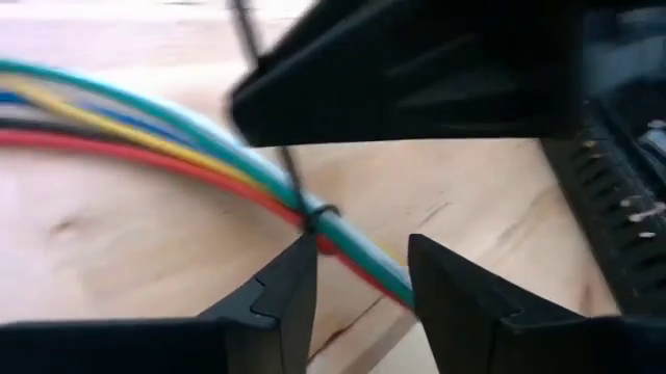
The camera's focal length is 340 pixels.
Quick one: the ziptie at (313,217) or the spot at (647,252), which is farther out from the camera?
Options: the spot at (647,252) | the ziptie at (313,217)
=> the spot at (647,252)
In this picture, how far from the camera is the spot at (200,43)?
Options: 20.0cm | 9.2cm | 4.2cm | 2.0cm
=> 20.0cm
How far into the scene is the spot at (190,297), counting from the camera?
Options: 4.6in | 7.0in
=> 4.6in
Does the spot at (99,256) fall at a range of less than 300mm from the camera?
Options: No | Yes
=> Yes
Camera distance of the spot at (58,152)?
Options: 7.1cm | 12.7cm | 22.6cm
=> 12.7cm
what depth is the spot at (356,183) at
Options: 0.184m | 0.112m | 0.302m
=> 0.184m
